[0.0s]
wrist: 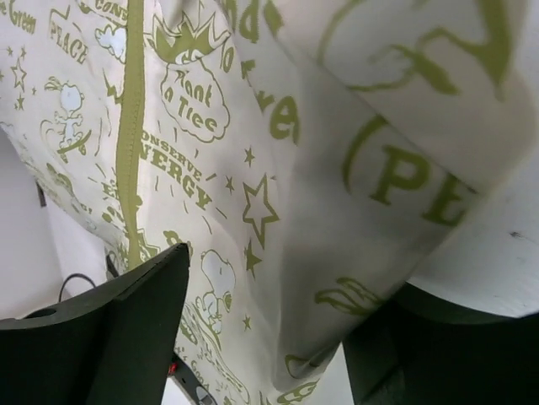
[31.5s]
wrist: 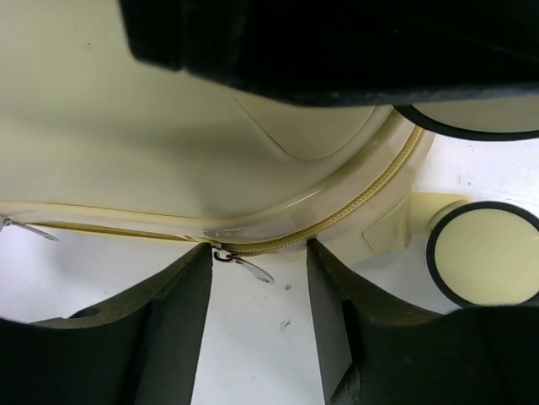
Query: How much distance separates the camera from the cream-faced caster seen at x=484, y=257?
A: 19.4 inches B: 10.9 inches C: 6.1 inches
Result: C
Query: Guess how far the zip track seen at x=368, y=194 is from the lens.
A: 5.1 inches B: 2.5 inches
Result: A
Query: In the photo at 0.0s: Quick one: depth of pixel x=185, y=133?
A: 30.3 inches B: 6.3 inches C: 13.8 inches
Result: B
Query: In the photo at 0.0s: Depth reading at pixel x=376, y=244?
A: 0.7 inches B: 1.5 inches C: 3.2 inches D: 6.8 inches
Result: C
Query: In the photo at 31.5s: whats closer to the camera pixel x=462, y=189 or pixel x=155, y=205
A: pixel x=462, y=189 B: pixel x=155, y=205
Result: B
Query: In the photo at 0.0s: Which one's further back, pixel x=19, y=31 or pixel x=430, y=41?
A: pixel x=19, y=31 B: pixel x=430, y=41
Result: A
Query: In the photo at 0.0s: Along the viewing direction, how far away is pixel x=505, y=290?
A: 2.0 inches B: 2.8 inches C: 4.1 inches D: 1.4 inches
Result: C
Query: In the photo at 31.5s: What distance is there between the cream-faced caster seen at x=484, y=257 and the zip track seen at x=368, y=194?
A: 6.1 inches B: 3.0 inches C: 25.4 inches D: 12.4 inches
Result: B
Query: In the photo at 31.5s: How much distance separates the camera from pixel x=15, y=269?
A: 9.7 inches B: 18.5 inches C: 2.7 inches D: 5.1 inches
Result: B
